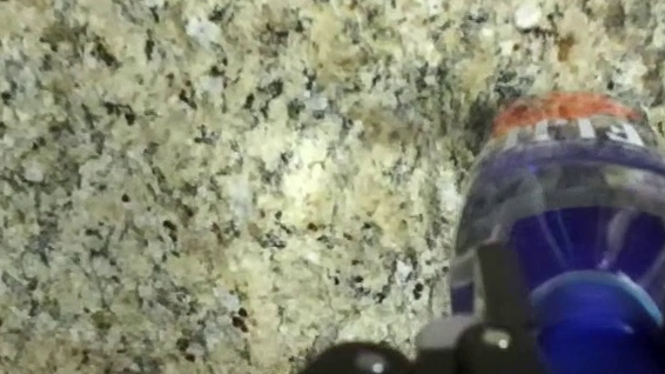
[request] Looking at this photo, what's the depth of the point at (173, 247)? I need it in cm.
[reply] 36 centimetres
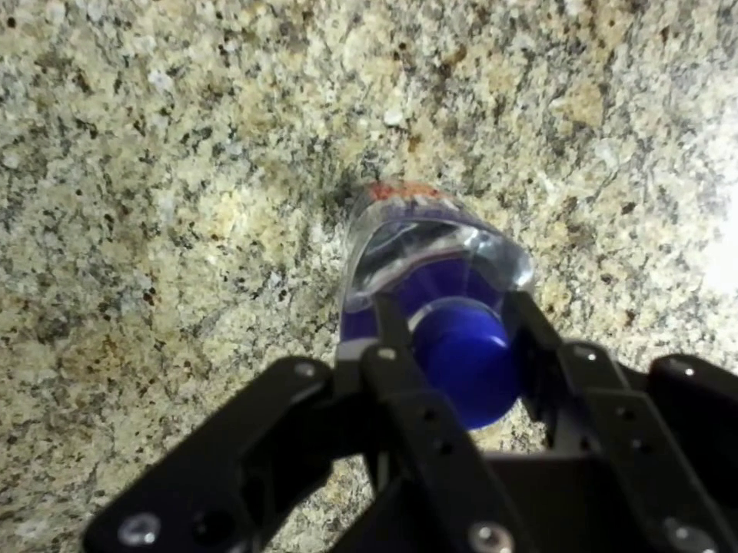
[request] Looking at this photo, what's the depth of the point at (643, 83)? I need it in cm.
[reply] 30 centimetres
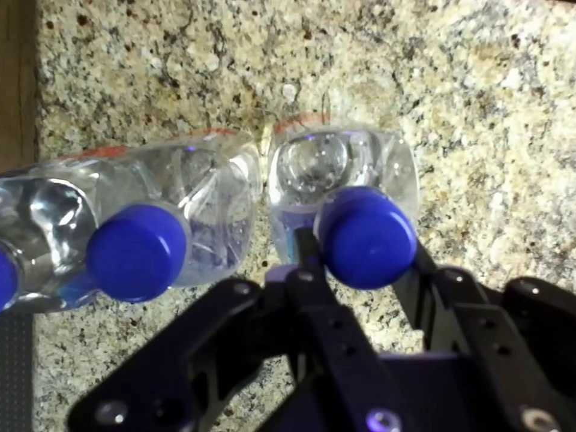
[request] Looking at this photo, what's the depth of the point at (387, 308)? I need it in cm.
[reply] 34 centimetres
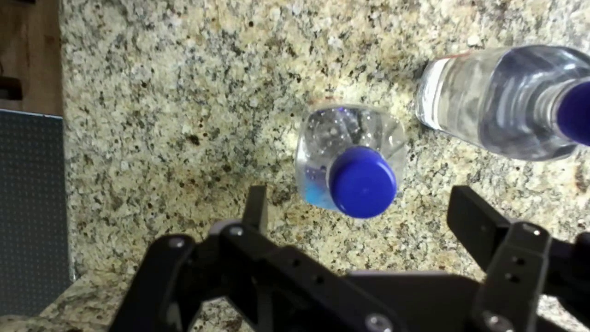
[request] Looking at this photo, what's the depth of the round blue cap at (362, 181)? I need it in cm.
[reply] 15 centimetres
